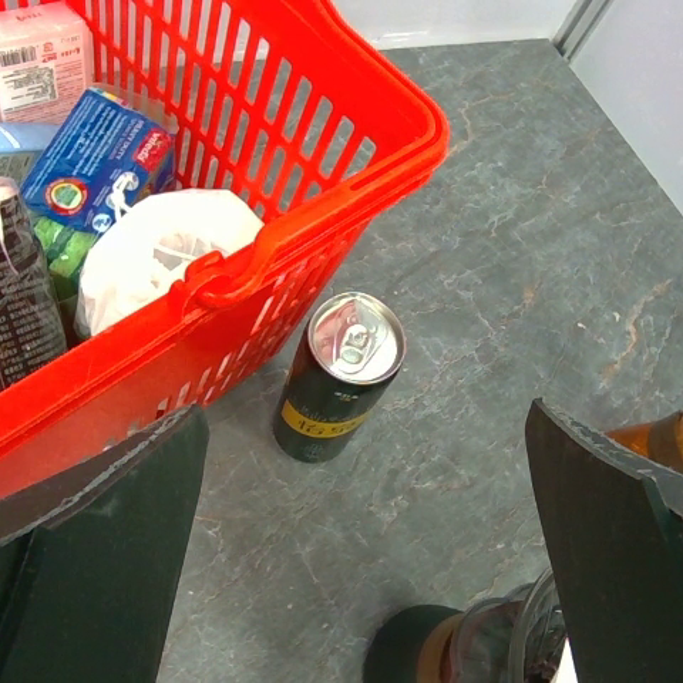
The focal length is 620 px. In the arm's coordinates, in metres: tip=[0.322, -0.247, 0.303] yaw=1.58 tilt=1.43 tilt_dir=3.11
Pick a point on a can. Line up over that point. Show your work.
Can: pixel (349, 356)
Going straight down, the gripper lands at: (242, 601)
Gap right in the picture ≈ 0.029 m
Gap up in the picture ≈ 0.100 m
Picture right, in the arm's axes = (cos(yaw), sin(yaw)) = (cos(1.58), sin(1.58)) = (-0.009, 1.000)
Picture up, in the arm's axes = (-sin(yaw), cos(yaw)) = (-1.000, -0.009)
Move = gap right * picture right + gap up * picture up = 0.029 * (-0.009, 1.000) + 0.100 * (-1.000, -0.009) = (-0.100, 0.028) m
Target = tip + move = (0.322, -0.247) + (-0.100, 0.028) = (0.222, -0.219) m
Distance to move = sqrt((-0.100)^2 + 0.028^2) = 0.104 m
Lined up before the move (within 0.02 m)? 0.104 >= 0.02, so no
